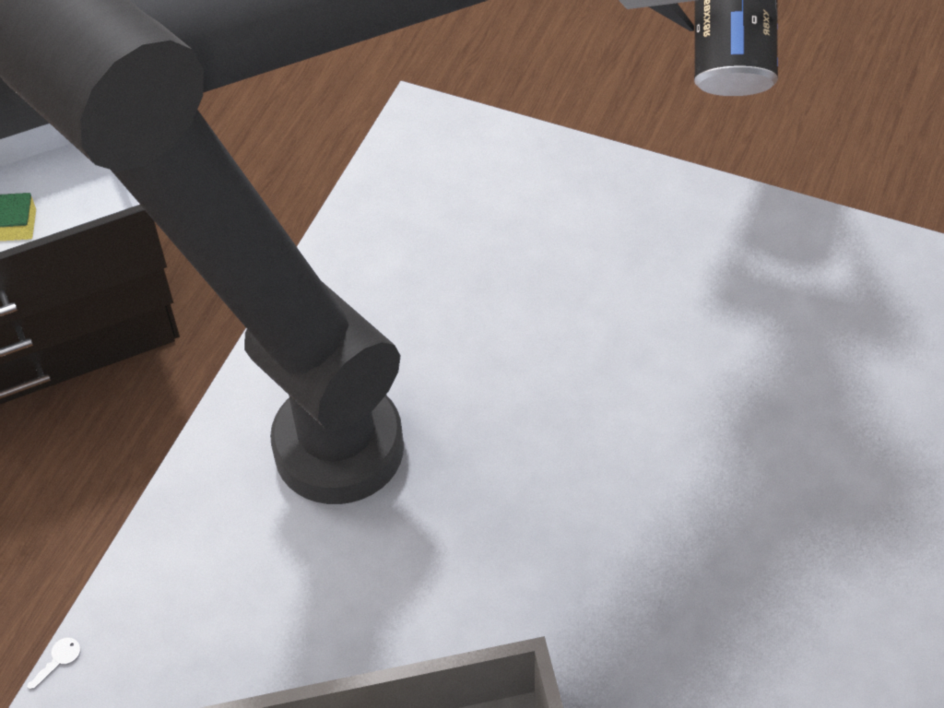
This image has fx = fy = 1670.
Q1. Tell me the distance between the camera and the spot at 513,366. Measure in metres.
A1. 1.51 m

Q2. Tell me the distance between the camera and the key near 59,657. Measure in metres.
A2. 1.35 m

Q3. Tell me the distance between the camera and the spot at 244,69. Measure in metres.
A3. 1.02 m

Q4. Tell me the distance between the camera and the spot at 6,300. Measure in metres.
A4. 2.11 m

